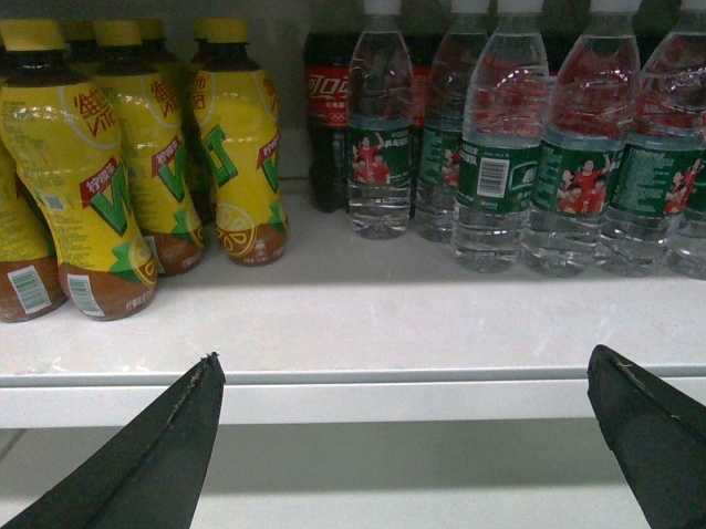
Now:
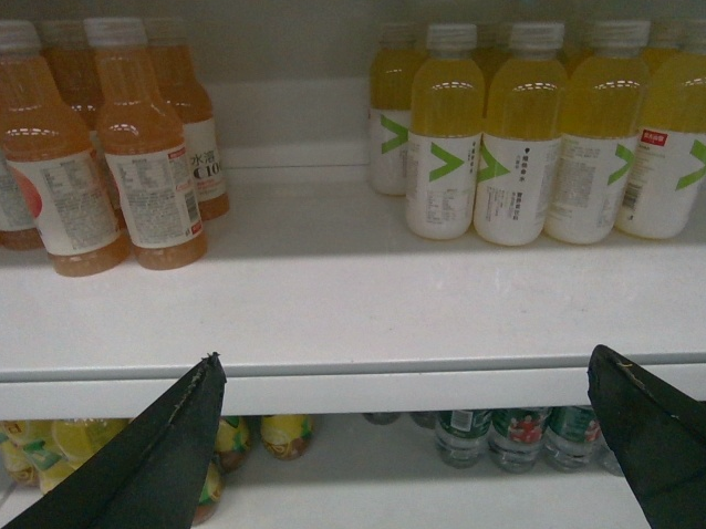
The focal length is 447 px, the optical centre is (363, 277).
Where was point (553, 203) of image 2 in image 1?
out of view
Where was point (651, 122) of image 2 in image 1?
out of view
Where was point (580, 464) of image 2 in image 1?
[650, 265]
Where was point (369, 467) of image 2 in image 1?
[361, 273]
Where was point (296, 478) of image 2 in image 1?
[260, 282]
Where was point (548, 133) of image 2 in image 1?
out of view
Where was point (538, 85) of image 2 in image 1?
out of view
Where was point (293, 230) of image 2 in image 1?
out of view
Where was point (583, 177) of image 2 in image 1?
out of view
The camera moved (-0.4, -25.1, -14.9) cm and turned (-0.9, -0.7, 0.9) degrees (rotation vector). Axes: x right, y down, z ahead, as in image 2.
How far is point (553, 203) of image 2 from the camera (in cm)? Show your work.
Match in image 1: out of view, so can't triangulate
Depth by eye ≈ 41.1 cm
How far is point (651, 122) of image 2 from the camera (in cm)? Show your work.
Match in image 1: out of view, so can't triangulate
Depth by eye ≈ 38.2 cm
